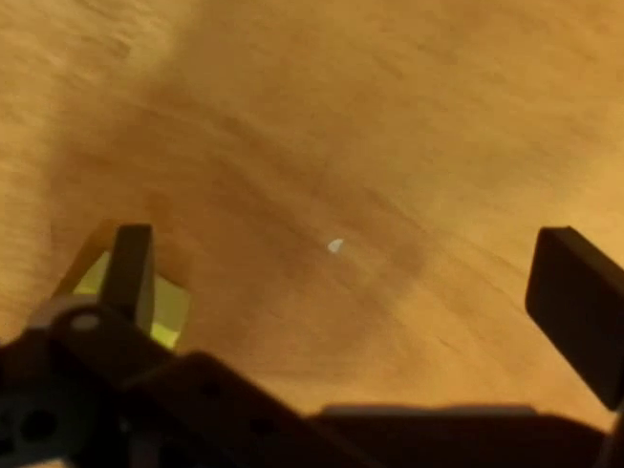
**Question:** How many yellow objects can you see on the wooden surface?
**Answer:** You can see one yellow object.

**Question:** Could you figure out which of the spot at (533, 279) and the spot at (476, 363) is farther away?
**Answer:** The spot at (476, 363).

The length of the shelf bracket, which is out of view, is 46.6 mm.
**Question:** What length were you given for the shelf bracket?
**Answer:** 46.6 mm

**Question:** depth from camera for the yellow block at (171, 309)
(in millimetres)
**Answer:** 198 millimeters.

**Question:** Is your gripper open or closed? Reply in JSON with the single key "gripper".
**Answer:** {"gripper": "open"}

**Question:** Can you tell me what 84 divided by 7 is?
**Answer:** It's 12

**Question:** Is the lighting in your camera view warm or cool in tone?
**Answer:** The lighting has a warm, orange tone.

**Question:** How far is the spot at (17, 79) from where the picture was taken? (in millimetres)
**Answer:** 172 millimeters.

